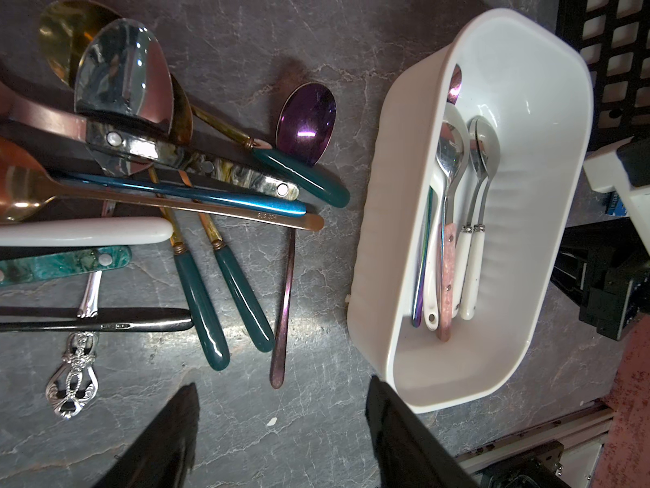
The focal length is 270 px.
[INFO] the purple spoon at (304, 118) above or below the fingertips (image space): above
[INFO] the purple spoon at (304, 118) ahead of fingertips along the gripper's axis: 12 cm
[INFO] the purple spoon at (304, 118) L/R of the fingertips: right
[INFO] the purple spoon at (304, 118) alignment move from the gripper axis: right by 1 cm, then up by 8 cm
